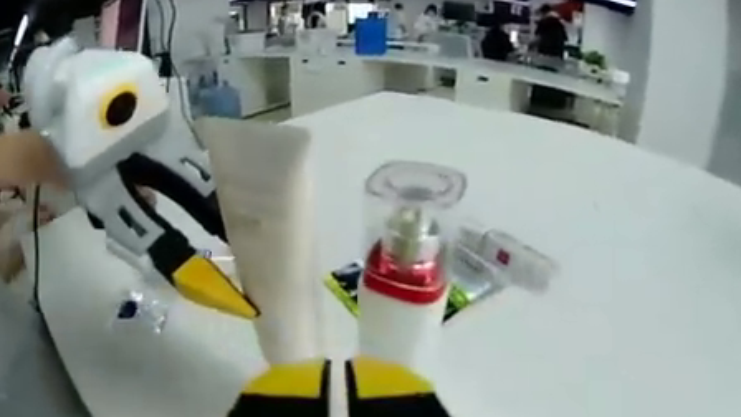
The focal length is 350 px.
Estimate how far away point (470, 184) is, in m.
0.511
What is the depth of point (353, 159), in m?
0.604
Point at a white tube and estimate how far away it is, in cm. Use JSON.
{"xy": [262, 176], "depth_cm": 14.5}
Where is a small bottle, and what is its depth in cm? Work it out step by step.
Location: (404, 283)
Opposite edges: (366, 256), (446, 269)
Span in the image = √((446 − 366)² + (269 − 256)²) = 81 px
Real span ≈ 3.5 cm
Distance = focal length × real span / span in the image = 350 × 3.5 / 81 = 15.1 cm
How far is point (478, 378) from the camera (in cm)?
22.0
